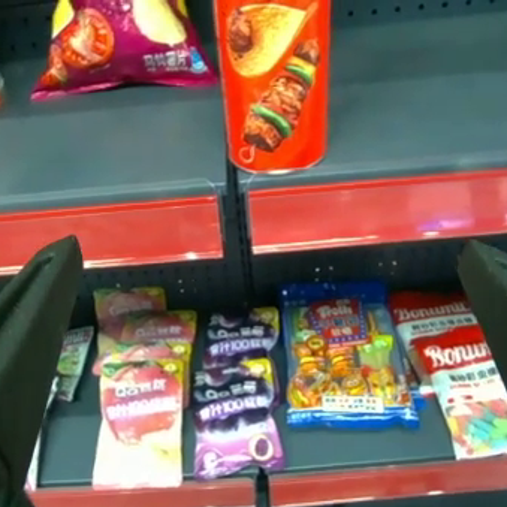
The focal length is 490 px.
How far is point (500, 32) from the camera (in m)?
0.46
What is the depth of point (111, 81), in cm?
43.1
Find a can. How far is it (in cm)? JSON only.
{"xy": [272, 30], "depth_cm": 25.3}
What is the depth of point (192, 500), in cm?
58.8
